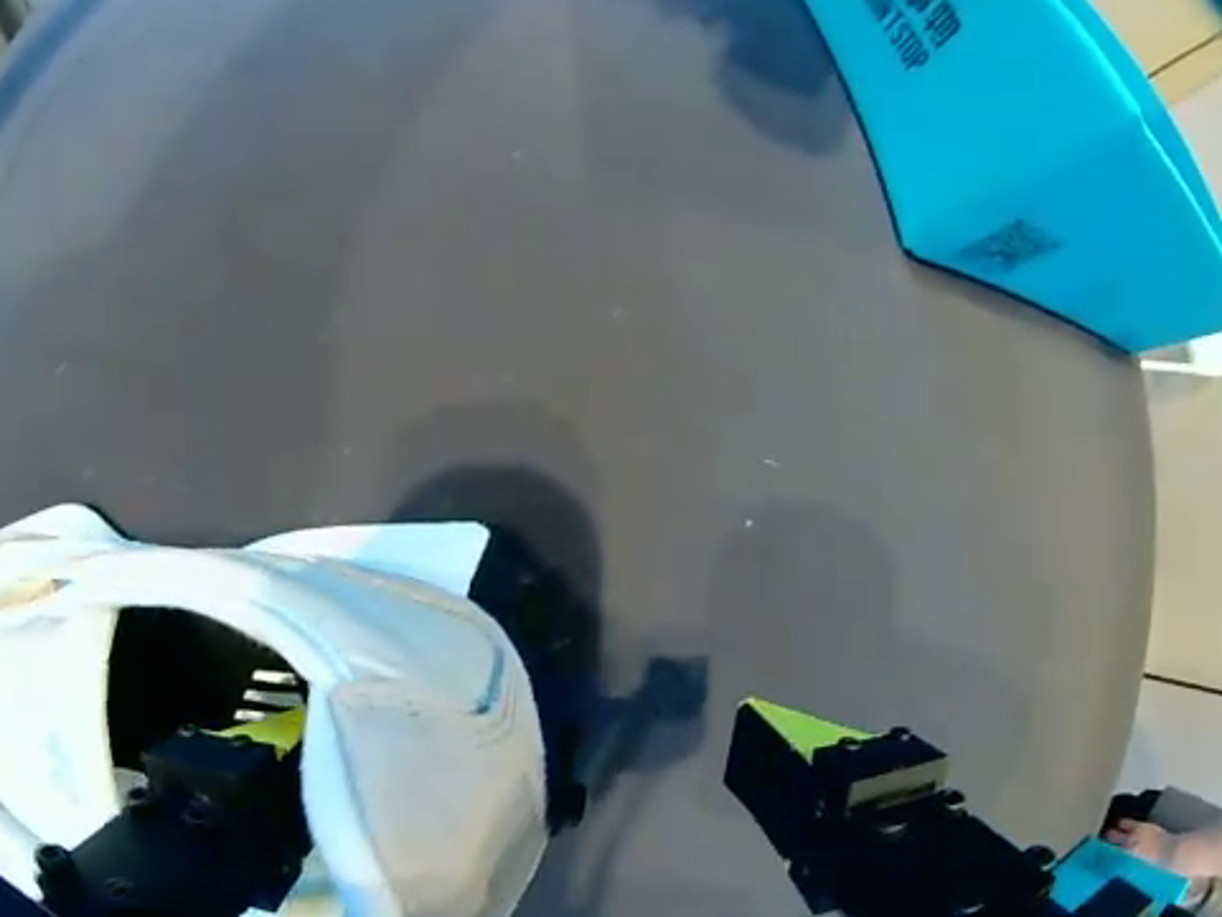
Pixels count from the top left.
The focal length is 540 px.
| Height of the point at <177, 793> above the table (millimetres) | 100 |
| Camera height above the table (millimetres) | 164 |
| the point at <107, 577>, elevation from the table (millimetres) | 84 |
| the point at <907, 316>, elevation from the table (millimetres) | 0 |
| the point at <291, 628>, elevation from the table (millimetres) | 86 |
